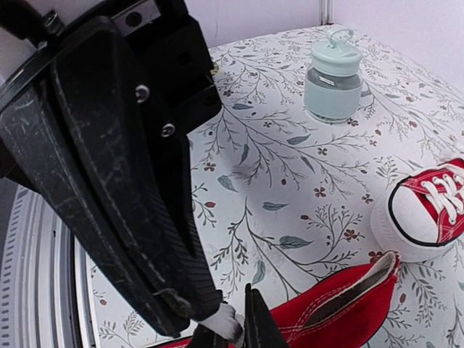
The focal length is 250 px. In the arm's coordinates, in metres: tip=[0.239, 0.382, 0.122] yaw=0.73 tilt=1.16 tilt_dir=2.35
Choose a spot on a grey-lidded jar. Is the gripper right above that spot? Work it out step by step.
Grey-lidded jar: pixel (334, 83)
Spot straight below the gripper: (236, 298)
Error right in the picture ≈ 0.124 m
Error up in the picture ≈ 0.241 m
Picture right, in the arm's axes = (cos(yaw), sin(yaw)) = (cos(0.73), sin(0.73)) = (0.745, 0.667)
Picture up, in the arm's axes = (-sin(yaw), cos(yaw)) = (-0.667, 0.745)
Move = error right * picture right + error up * picture up = 0.124 * (0.745, 0.667) + 0.241 * (-0.667, 0.745) = (-0.068, 0.262) m
Goal = tip + move = (0.239, 0.382) + (-0.068, 0.262) = (0.171, 0.644) m
Distance to move = sqrt((-0.068)^2 + 0.262^2) = 0.271 m
Lined up (within 0.02 m)? 0.271 >= 0.02, so no
